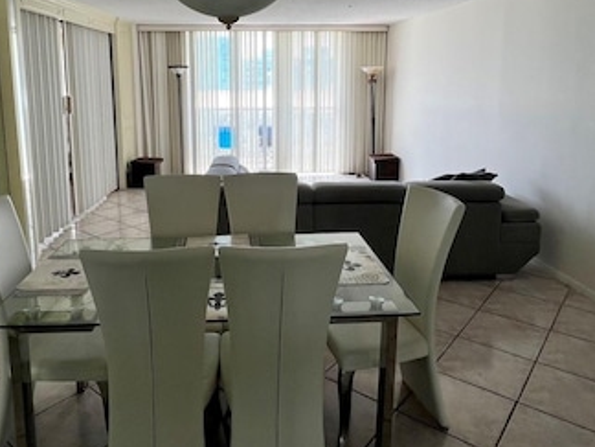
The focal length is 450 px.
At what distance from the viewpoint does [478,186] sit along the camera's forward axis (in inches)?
130

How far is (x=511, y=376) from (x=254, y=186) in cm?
163

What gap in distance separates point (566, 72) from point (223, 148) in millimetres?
4524

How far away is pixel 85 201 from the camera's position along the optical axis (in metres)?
4.98

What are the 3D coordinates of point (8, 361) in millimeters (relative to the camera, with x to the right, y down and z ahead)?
(-1048, 475, 1666)

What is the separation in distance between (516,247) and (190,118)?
4.63 m

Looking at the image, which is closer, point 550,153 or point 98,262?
point 98,262

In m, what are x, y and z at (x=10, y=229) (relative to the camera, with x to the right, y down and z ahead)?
(-1.28, 0.01, 1.96)

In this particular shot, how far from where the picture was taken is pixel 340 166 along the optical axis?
693cm

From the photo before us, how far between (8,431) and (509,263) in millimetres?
3193

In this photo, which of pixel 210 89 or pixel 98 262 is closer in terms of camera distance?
pixel 98 262

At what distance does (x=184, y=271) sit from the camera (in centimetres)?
130

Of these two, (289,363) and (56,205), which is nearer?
(289,363)

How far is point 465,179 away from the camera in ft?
12.0

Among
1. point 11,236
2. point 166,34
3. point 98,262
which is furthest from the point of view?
point 166,34

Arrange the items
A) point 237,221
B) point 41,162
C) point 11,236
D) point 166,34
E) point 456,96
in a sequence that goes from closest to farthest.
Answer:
point 11,236
point 237,221
point 41,162
point 456,96
point 166,34

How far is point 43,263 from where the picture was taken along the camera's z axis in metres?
2.06

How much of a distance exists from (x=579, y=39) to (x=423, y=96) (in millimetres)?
2513

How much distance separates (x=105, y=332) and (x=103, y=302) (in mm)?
102

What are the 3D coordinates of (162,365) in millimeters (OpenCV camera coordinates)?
(-422, 413, 1455)

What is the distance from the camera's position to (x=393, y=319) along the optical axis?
170 centimetres

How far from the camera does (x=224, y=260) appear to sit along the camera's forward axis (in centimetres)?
130

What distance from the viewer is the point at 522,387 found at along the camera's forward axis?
2.46 metres
